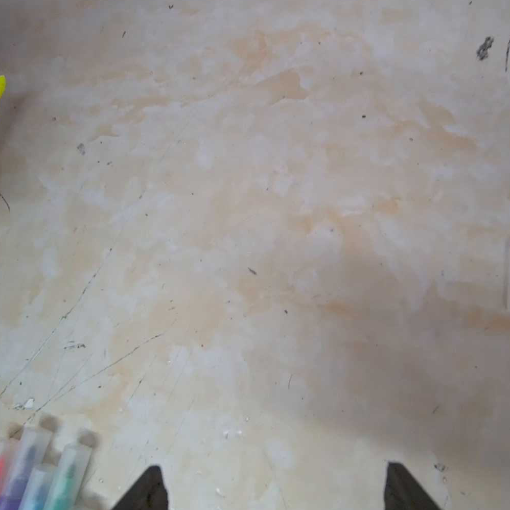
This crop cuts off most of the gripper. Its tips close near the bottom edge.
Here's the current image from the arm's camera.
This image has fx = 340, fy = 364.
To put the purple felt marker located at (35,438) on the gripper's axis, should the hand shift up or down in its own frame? For pointing at the purple felt marker located at (35,438), the required vertical shift in the end effector's frame is down.
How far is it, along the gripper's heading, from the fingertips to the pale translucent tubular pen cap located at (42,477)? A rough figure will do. 8 cm in the pointing direction.
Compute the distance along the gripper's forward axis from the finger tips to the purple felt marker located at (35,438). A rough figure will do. About 9 cm.
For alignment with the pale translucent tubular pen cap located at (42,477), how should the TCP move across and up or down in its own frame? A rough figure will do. Move the gripper 14 cm to the left and 10 cm down.
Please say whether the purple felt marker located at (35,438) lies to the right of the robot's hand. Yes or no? no
